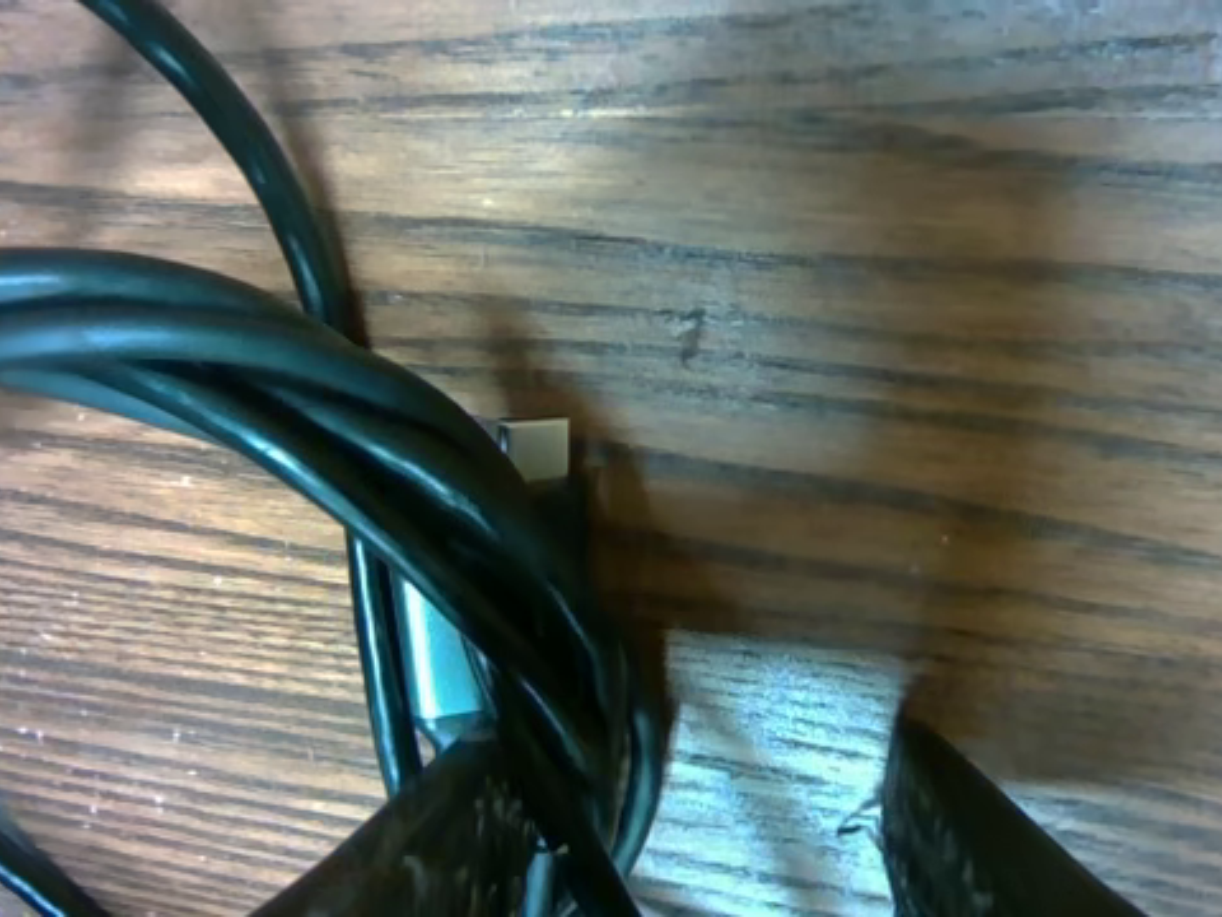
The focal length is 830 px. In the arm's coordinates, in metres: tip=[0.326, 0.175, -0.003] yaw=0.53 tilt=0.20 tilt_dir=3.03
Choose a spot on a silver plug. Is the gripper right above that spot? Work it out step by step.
Silver plug: pixel (439, 673)
Spot straight below the gripper: (729, 728)
Offset right in the picture ~ -0.031 m
Offset up in the picture ~ 0.010 m
Picture right, in the arm's axes = (cos(yaw), sin(yaw)) = (cos(0.53), sin(0.53)) = (0.863, 0.506)
Picture up, in the arm's axes = (-sin(yaw), cos(yaw)) = (-0.506, 0.863)
Move = offset right * picture right + offset up * picture up = -0.031 * (0.863, 0.506) + 0.010 * (-0.506, 0.863) = (-0.032, -0.007) m
Goal = tip + move = (0.326, 0.175) + (-0.032, -0.007) = (0.294, 0.168) m
Distance to move = sqrt((-0.032)**2 + (-0.007)**2) = 0.033 m
Lined up (within 0.02 m)? 0.033 >= 0.02, so no
